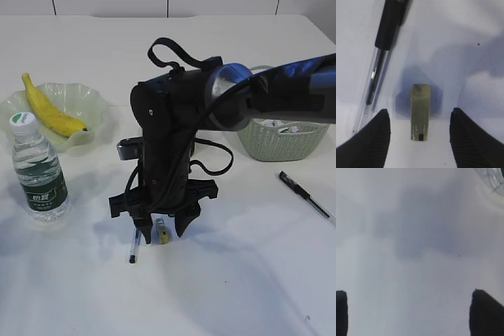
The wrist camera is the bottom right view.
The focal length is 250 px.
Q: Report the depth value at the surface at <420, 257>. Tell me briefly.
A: That's 244 mm.
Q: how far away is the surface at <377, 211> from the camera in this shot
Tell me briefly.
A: About 231 mm.
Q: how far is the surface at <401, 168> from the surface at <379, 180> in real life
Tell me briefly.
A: About 23 mm, straight-line.
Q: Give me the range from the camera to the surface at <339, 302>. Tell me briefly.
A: The surface at <339, 302> sits about 104 mm away.
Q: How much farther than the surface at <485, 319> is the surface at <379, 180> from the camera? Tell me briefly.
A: Close to 127 mm.
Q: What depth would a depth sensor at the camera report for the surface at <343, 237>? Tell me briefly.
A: 227 mm, roughly.
